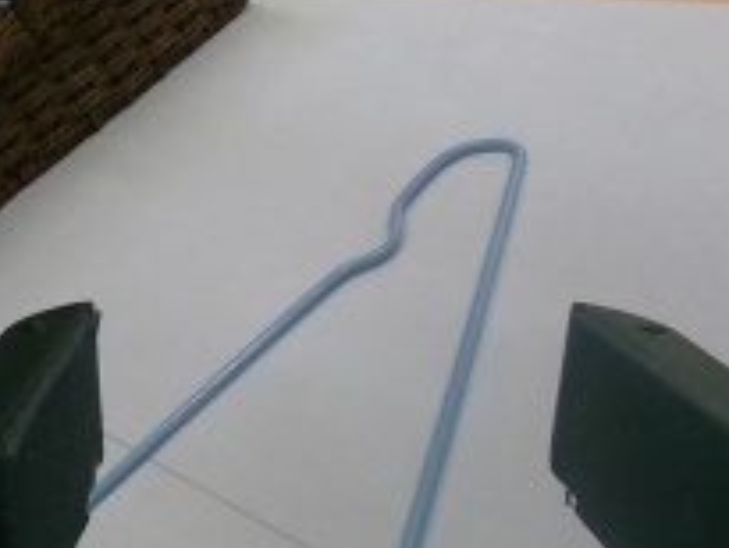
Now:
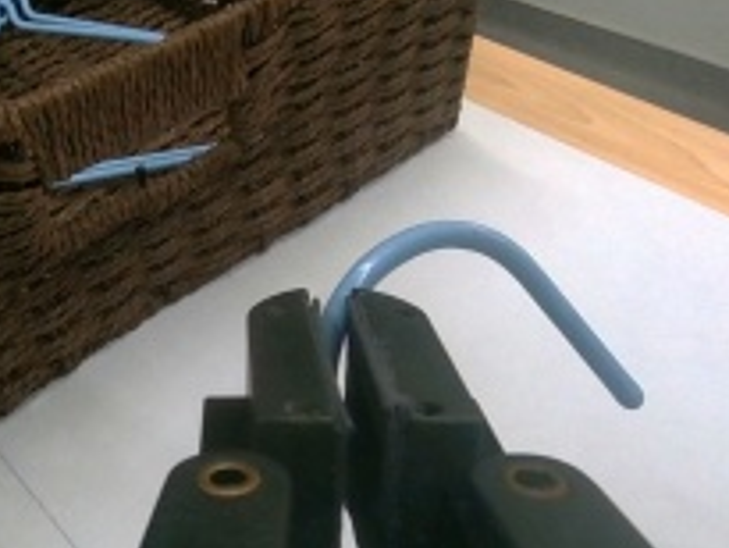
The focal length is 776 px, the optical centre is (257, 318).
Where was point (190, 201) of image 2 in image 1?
[9, 90]
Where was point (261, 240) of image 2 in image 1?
[89, 119]
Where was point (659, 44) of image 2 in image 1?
out of view
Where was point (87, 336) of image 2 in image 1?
out of view
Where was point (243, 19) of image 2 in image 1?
out of view
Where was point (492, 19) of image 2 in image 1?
out of view
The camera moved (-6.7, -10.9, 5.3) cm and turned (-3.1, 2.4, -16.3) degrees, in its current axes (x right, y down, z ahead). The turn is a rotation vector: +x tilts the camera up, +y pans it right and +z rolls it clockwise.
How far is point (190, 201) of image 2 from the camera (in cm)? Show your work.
In image 1: (9, 90)
Lens distortion: small
Without the rotation = (9, 90) rotated by (3.1, -2.4, 16.3) degrees = (51, -27)
Shift in y = -27 − 201 = -228 px
Pixels from centre = -27 − 318 = -345 px
Depth = (focal length × move down − pixels from centre × move ahead) / shift = (776 × (-10.9) − (-345) × 5.3) / (-228) = (-8458.4 − (-1828.5)) / (-228) = -6629.9 / (-228) = 29.1 cm
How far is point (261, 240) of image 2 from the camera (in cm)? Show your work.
In image 1: (89, 119)
Lens distortion: small
Without the rotation = (89, 119) rotated by (3.1, -2.4, 16.3) degrees = (122, 27)
Shift in y = 27 − 240 = -213 px
Pixels from centre = 27 − 318 = -291 px
Depth = (focal length × move down − pixels from centre × move ahead) / shift = (776 × (-10.9) − (-291) × 5.3) / (-213) = (-8458.4 − (-1542.3)) / (-213) = -6916.1 / (-213) = 32.5 cm
